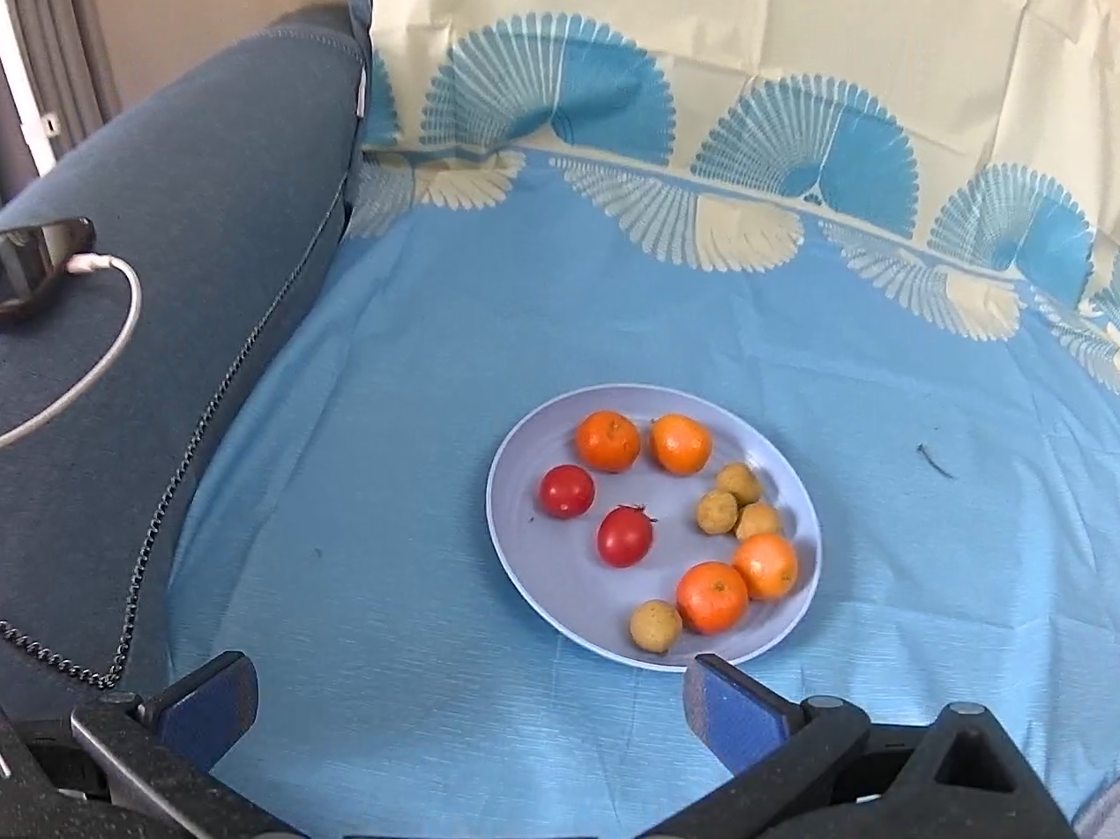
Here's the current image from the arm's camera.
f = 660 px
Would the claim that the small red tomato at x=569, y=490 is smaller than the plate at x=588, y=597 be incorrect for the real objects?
No
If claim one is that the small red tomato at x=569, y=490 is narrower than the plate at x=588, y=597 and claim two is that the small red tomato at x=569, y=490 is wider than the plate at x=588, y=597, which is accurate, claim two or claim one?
Claim one
